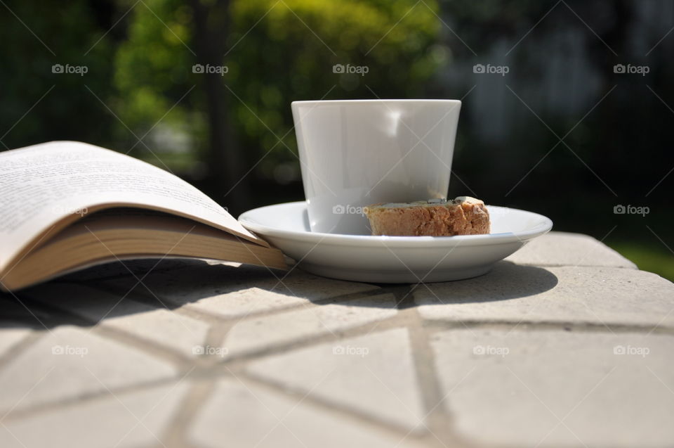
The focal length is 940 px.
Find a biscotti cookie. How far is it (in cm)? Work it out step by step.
Pixel: (430, 217)
Edges: (368, 219), (489, 217)
Apparent size = sqrt((489 - 368)^2 + (219 - 217)^2) = 121 px
True size: about 5.7 cm
Distance = focal length * true size / apparent size = 940 * 5.7 / 121 = 44.3 cm
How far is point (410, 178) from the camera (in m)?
0.484
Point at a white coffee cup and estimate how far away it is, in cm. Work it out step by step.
Pixel: (372, 156)
Edges: (302, 178), (455, 129)
Apparent size = sqrt((455 - 302)^2 + (178 - 129)^2) = 161 px
True size: about 8.3 cm
Distance = focal length * true size / apparent size = 940 * 8.3 / 161 = 48.5 cm
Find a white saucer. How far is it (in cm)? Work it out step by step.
Pixel: (392, 247)
Edges: (239, 220), (544, 233)
Apparent size = sqrt((544 - 239)^2 + (233 - 220)^2) = 305 px
True size: about 13.8 cm
Distance = focal length * true size / apparent size = 940 * 13.8 / 305 = 42.5 cm
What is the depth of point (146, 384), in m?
0.324
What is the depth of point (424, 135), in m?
0.479
